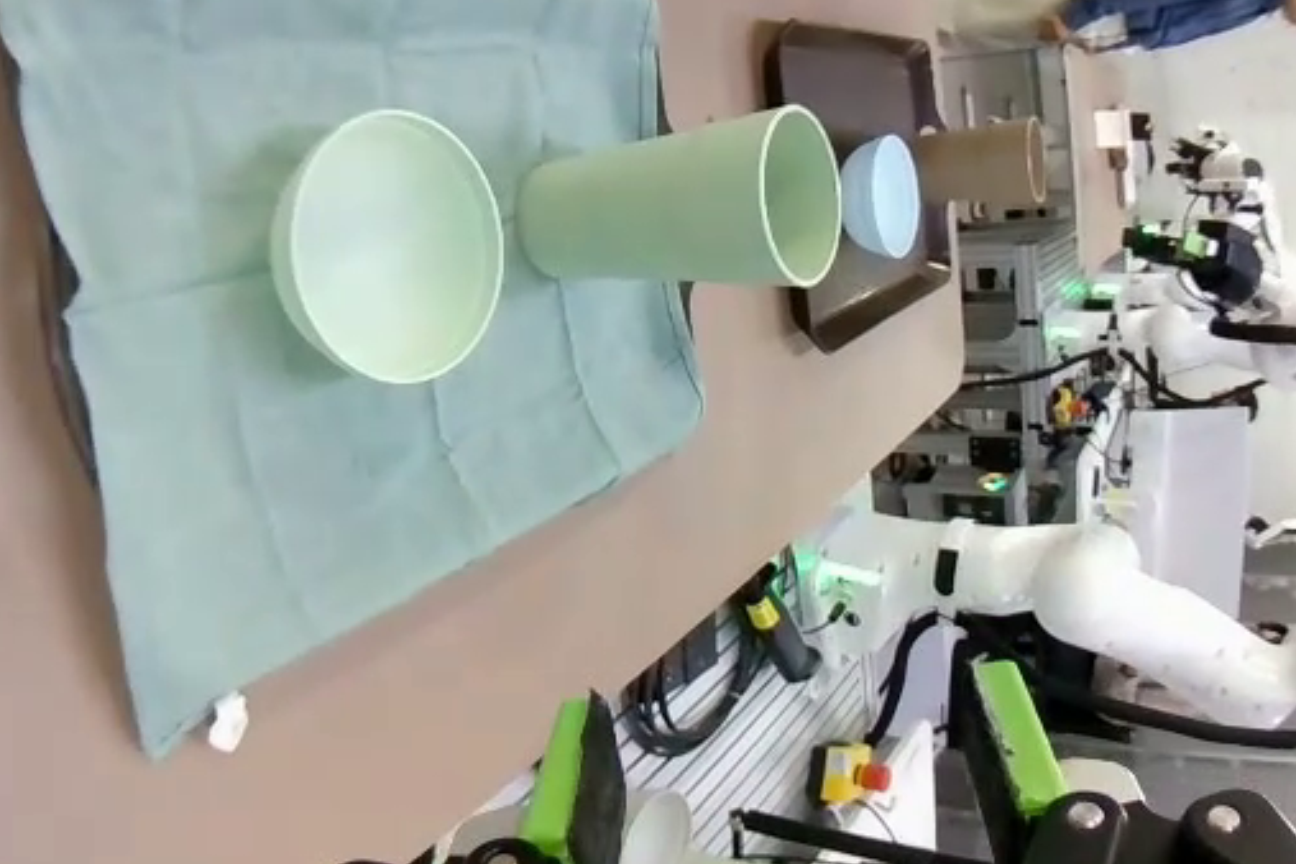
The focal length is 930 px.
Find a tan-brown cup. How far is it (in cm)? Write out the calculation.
Location: (980, 162)
Edge pixels: (975, 129), (987, 202)
Apparent size = √((987 − 975)² + (202 − 129)²) = 74 px
Actual size ≈ 7.5 cm
Depth = focal length × actual size / apparent size = 930 × 7.5 / 74 = 94.3 cm
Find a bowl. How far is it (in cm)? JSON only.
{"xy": [387, 236], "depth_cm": 41.3}
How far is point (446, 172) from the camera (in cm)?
40.3
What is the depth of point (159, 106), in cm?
30.6
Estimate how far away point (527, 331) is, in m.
0.51
